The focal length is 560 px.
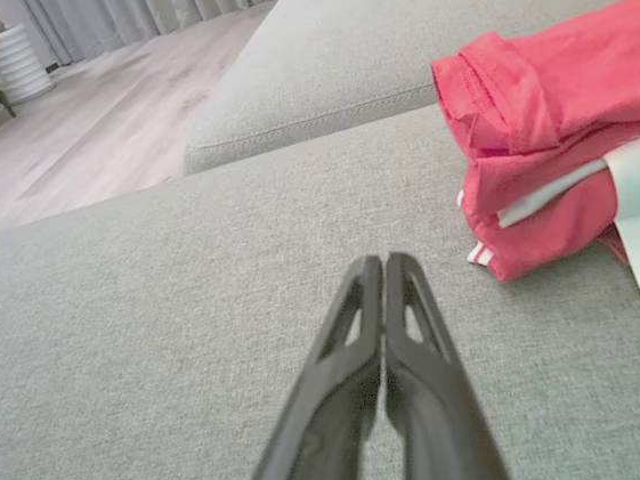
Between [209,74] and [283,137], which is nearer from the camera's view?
[283,137]

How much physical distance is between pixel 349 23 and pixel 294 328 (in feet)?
1.893

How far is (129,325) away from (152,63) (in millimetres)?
2960

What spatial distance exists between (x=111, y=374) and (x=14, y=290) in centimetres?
14.6

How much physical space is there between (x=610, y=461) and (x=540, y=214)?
93 millimetres

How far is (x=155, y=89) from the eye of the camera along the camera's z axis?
8.070 feet

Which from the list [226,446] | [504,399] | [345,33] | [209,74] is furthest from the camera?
[209,74]

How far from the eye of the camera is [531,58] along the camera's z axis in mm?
232

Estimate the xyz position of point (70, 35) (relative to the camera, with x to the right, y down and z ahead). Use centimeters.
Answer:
(-160.2, -132.1, 375.7)

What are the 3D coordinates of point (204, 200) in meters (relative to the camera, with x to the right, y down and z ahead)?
(-0.075, -0.027, 0.382)

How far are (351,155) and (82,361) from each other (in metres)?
0.196

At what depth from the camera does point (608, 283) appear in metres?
0.198

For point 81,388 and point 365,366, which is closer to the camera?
point 365,366

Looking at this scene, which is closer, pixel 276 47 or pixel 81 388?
pixel 81 388

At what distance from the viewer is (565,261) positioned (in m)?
0.213

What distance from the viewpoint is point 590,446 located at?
0.514 feet

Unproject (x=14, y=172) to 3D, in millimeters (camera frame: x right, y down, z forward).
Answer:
(-1073, -239, 2087)

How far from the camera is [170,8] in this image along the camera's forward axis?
11.852 feet

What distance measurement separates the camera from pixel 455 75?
24.4 cm

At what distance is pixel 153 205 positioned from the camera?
0.414m

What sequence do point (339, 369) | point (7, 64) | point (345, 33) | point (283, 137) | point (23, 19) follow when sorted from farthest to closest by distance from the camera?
point (23, 19), point (7, 64), point (345, 33), point (283, 137), point (339, 369)

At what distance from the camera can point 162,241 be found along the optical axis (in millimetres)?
346

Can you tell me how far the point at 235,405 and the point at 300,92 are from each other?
461 millimetres
